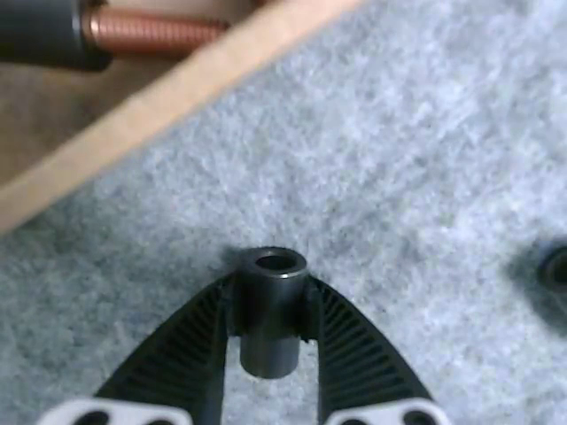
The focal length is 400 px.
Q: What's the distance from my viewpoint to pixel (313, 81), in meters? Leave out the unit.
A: 0.099
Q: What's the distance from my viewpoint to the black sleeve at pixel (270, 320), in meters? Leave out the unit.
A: 0.109
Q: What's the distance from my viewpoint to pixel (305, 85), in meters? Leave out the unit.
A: 0.100
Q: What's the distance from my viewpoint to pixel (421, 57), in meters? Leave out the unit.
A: 0.096
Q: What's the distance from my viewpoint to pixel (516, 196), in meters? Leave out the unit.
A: 0.108
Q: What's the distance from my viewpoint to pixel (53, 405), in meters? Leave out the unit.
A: 0.143
